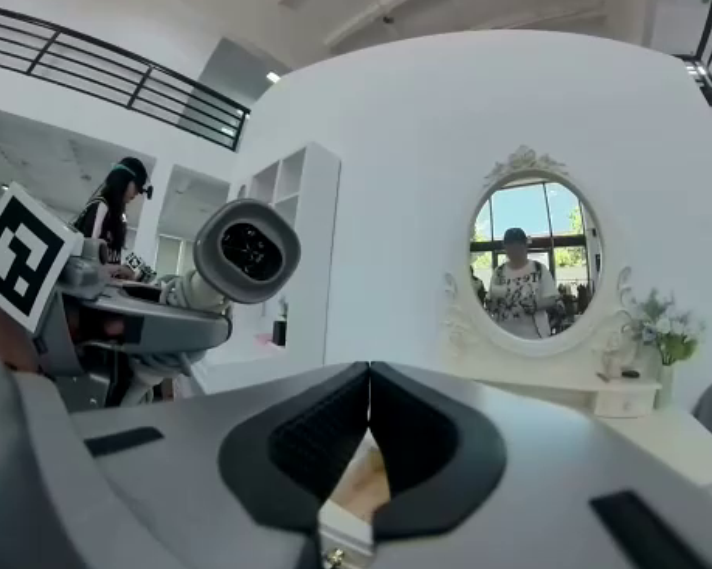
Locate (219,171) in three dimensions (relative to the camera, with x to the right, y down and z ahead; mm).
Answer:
(-1806, -1411, 2590)

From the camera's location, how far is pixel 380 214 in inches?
42.56

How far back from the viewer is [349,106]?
1292 millimetres

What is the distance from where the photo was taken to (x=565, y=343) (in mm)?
569

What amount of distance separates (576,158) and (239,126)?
150.76 inches

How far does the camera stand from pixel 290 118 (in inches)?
71.34

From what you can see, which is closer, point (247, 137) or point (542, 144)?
point (542, 144)

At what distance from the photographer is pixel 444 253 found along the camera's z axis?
2.820ft

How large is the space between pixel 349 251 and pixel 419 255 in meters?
0.406

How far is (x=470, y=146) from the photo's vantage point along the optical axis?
0.781 metres

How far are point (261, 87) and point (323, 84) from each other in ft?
10.036

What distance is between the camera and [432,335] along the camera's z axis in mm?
884

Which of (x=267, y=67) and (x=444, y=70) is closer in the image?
(x=444, y=70)

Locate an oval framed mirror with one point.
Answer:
[531, 255]

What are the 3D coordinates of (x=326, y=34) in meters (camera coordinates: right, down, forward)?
(-0.713, -5.202, 3.274)

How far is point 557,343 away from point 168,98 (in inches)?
171.28

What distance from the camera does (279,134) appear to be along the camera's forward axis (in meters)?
1.899

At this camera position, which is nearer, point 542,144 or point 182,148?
point 542,144
